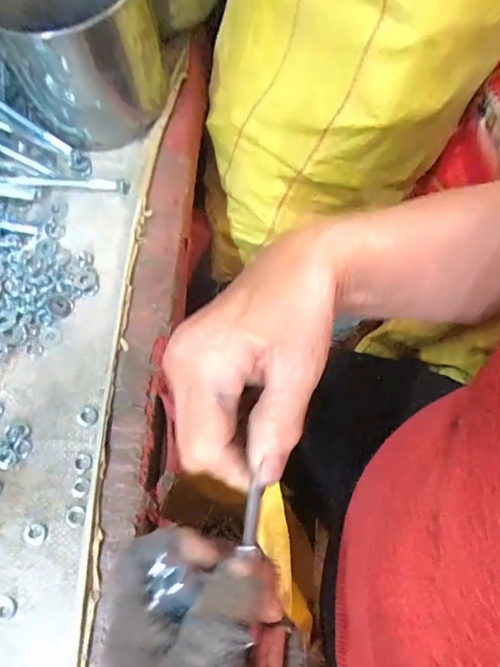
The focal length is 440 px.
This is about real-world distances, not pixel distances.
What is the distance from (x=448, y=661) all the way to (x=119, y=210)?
0.401 metres

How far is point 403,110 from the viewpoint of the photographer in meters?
0.421

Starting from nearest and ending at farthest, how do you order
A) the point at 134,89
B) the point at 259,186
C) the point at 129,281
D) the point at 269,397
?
the point at 269,397 < the point at 129,281 < the point at 134,89 < the point at 259,186

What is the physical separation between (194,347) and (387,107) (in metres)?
0.314

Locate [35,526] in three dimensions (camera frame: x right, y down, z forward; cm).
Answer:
(-14.8, 13.6, 28.5)

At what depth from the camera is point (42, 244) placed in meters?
0.399

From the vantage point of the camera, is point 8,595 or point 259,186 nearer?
point 8,595

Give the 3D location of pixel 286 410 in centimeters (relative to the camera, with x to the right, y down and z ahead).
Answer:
(1.7, 3.8, 20.0)

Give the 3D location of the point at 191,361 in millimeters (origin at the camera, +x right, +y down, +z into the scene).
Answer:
(-25, 16, 194)

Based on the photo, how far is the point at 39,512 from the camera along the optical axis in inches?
11.46

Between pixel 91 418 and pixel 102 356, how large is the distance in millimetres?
50

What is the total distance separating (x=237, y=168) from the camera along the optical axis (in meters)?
0.499

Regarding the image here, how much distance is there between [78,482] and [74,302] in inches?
5.80

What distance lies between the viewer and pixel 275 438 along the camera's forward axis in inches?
7.87

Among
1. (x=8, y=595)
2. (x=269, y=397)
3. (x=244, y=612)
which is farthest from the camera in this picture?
(x=8, y=595)

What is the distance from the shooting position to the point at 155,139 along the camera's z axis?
0.444 meters

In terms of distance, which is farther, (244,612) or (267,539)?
(267,539)

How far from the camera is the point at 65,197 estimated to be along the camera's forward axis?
1.401 feet

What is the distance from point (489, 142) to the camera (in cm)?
47.6

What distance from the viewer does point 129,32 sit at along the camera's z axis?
0.394m

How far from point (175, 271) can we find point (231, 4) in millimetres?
225

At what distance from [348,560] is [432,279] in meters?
0.191
